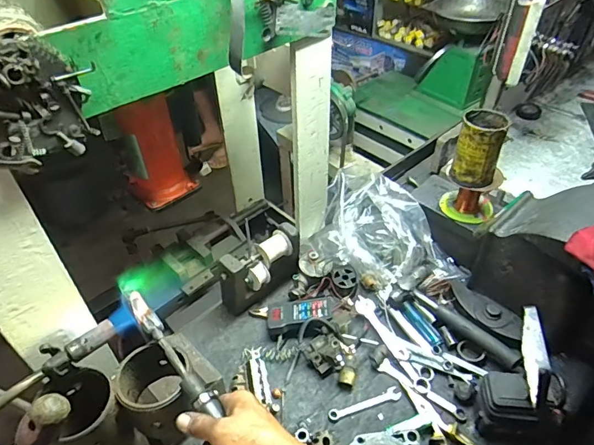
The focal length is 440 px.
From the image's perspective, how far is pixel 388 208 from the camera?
907 millimetres

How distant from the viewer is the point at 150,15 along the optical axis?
0.631m

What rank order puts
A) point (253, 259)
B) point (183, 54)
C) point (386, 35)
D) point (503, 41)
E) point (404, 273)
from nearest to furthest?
point (183, 54), point (253, 259), point (404, 273), point (503, 41), point (386, 35)

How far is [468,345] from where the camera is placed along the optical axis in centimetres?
79.4

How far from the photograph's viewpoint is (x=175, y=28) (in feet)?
2.193

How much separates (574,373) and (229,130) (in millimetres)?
1015

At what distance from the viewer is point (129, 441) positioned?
1.814ft

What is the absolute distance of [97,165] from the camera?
2379 mm

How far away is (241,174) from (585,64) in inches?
54.11

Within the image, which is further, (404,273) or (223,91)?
(223,91)

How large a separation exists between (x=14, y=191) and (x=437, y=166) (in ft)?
3.139

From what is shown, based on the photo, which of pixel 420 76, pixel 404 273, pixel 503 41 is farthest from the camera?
pixel 420 76

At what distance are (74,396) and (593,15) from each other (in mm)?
1669

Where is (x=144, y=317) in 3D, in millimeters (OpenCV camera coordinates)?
(-191, 119, 553)

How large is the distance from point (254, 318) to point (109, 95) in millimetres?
465

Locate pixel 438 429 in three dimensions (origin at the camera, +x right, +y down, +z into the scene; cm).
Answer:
(22.4, 32.8, 68.9)

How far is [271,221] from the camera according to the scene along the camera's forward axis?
1562 millimetres

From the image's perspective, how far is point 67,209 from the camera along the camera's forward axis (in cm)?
241.3

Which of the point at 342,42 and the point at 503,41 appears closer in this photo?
the point at 503,41

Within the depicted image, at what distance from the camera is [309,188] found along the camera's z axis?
1161 mm

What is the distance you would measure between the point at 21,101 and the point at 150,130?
330 mm

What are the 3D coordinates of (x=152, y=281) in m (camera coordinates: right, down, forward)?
(-0.361, 0.149, 1.106)
